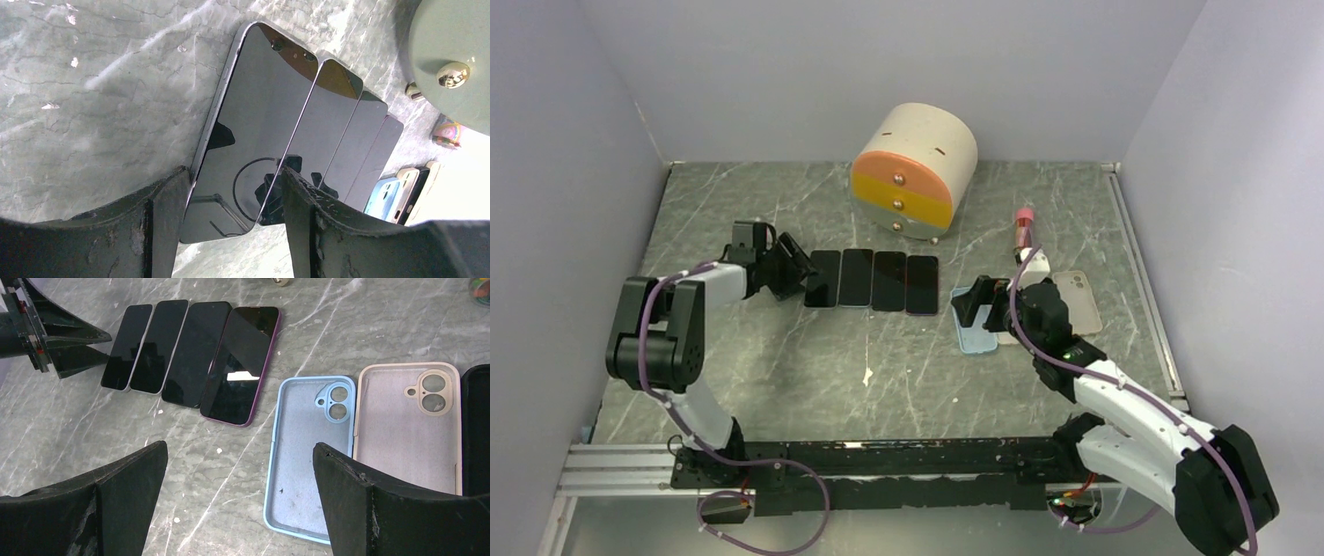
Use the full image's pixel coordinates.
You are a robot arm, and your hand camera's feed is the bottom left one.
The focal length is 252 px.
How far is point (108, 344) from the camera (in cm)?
43.4
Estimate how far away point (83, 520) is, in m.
0.075
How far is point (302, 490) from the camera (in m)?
0.239
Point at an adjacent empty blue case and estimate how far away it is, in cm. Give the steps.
Pixel: (303, 452)
Edge pixels: (301, 538), (320, 376)
Apparent size = sqrt((320 - 301)**2 + (538 - 376)**2) = 163 px
Real size ~ 15.4 cm
Depth = focal length * real size / apparent size = 252 * 15.4 / 163 = 23.8 cm
